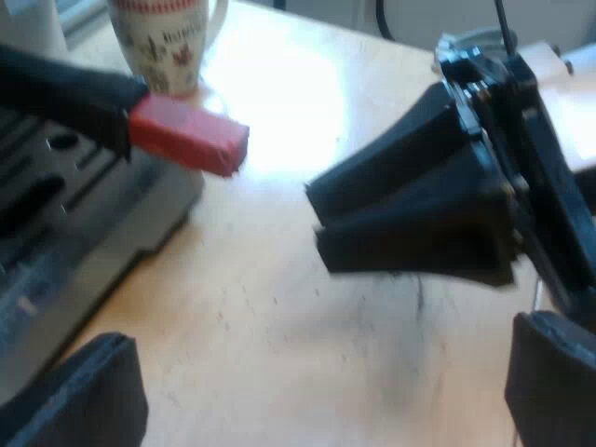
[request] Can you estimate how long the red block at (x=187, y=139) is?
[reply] Somewhere around 4.9 centimeters.
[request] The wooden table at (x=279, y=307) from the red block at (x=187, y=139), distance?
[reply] I'd say 16.1 centimeters.
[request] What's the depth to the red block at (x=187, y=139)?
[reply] Approximately 22.7 centimeters.
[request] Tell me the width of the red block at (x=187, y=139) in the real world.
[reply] Just about 2.4 centimeters.
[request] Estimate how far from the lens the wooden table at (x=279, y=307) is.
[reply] 36.1 centimeters from the camera.
